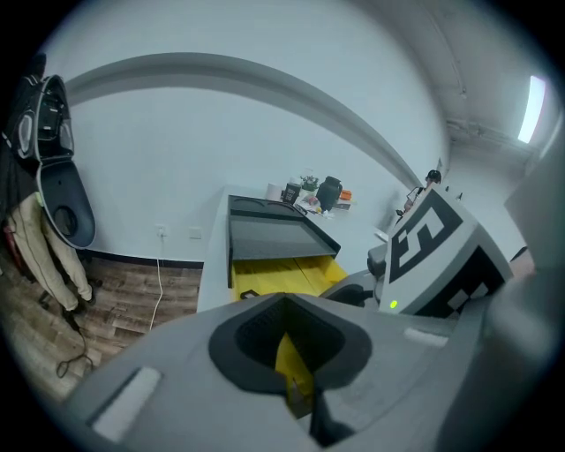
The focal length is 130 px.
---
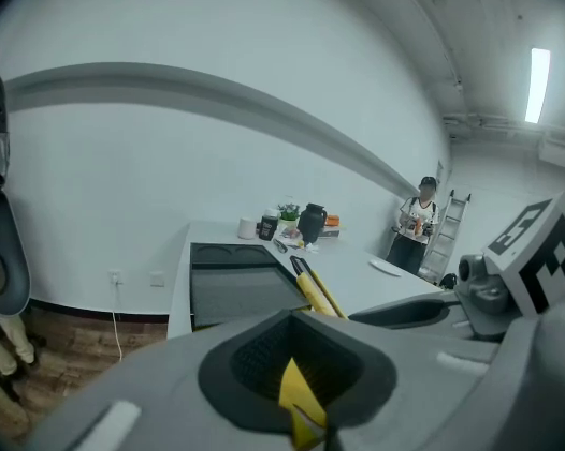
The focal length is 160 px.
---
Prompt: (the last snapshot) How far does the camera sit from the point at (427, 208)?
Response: approximately 1357 mm

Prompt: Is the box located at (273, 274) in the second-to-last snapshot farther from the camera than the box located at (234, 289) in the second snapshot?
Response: nope

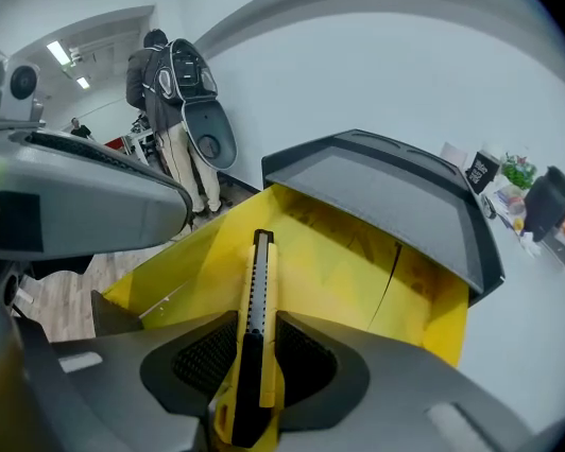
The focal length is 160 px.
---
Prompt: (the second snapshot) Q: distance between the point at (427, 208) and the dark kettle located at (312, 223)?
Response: approximately 1446 mm

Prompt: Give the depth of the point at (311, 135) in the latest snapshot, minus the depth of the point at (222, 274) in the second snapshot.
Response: 629 mm

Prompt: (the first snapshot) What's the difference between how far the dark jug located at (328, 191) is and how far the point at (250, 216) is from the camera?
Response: approximately 507 mm

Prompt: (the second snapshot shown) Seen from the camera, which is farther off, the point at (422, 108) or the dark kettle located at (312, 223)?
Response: the point at (422, 108)

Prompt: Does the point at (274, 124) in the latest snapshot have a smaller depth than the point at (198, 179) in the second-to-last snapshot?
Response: nope

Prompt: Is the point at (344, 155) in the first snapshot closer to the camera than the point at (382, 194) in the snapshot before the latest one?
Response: yep

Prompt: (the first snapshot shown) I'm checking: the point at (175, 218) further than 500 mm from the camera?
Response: yep

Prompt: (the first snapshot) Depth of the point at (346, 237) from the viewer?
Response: approximately 549 mm

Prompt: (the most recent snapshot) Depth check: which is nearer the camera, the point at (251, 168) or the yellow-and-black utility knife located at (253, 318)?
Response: the yellow-and-black utility knife located at (253, 318)

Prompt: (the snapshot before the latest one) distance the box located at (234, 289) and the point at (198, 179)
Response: approximately 777 mm

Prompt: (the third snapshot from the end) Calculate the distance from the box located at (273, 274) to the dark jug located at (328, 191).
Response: approximately 723 mm

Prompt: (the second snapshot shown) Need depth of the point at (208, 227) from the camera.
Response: approximately 816 mm

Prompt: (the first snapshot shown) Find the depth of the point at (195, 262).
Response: approximately 1039 mm

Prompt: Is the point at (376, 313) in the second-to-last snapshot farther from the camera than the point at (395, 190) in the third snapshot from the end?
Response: nope

